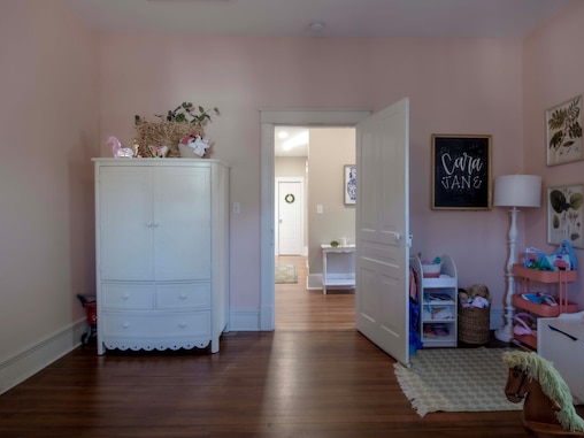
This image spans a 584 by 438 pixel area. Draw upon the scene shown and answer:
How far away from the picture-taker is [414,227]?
3.24 meters

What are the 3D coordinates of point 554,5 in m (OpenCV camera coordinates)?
(2.12, -1.72, 2.62)

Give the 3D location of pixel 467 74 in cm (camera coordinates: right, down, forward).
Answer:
(170, -140, 320)

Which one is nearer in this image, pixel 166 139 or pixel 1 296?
pixel 1 296

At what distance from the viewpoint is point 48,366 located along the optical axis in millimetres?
2637

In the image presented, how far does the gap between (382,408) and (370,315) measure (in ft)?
3.60

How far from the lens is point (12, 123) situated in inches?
92.6

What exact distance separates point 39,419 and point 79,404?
19cm

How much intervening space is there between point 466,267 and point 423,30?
227 cm

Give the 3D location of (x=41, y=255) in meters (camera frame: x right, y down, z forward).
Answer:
(-1.83, 0.27, 2.62)

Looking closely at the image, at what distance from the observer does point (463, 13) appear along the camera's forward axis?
110 inches

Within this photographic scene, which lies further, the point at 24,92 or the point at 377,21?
the point at 377,21

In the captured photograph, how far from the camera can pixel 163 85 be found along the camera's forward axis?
3.31m

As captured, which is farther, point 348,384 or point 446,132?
point 446,132

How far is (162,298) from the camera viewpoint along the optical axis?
278cm

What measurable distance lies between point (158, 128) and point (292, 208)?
6.01m

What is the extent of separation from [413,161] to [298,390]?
2249 mm

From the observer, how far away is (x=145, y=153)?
9.74 ft

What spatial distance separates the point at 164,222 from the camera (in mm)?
2770

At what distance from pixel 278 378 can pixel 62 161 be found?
2.38 m

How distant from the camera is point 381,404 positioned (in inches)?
79.5
